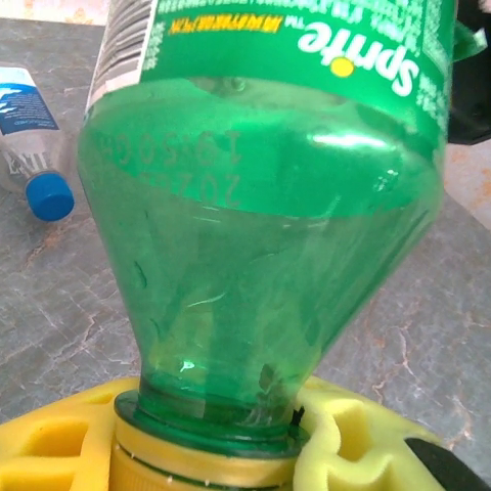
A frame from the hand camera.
In this image, which is closer: the green bottle or the blue cap? Reply in plain English.
Out of the green bottle and the blue cap, closest to the camera is the green bottle.
How much jaw opening does the blue cap require? Measure in inches. Reply in plain English.
To fit around the blue cap, the fingers should spread 1.2 inches.
